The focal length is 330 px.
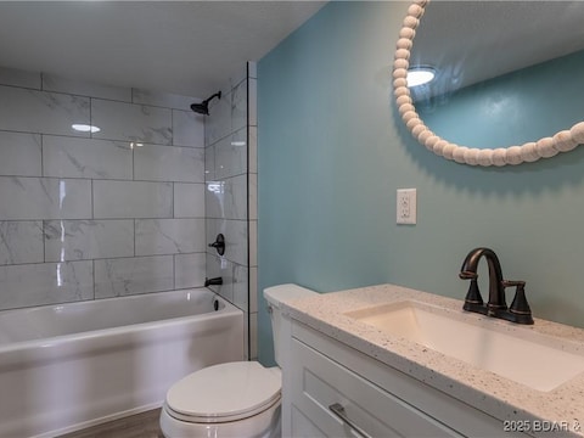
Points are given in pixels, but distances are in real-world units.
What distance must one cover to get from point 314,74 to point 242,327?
5.27 ft

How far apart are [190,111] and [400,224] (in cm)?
224

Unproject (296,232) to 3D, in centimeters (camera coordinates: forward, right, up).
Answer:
(181, 2, -7)

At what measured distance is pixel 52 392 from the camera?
169cm

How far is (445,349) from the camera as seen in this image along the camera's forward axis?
96cm

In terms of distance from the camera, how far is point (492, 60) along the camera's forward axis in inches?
39.9

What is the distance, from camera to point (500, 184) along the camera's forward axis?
0.98 meters

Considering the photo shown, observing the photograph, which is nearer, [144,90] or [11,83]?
[11,83]

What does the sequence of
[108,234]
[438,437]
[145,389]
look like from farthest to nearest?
[108,234], [145,389], [438,437]

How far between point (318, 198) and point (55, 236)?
2005 millimetres

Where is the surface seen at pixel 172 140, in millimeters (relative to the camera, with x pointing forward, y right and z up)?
(2745, -1019, 665)

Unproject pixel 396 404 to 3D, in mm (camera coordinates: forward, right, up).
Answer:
(684, 202, -366)

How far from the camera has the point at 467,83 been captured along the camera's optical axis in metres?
1.07

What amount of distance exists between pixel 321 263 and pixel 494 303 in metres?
0.82

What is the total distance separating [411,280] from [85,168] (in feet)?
7.85

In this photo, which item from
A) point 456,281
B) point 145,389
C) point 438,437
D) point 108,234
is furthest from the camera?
point 108,234

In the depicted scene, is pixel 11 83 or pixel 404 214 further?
pixel 11 83

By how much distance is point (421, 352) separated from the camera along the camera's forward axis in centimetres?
68

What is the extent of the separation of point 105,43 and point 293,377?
6.57ft

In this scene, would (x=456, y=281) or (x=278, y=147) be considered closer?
(x=456, y=281)

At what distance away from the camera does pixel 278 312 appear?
1612 millimetres

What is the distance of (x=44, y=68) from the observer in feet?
7.05

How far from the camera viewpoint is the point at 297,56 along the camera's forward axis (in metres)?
1.78
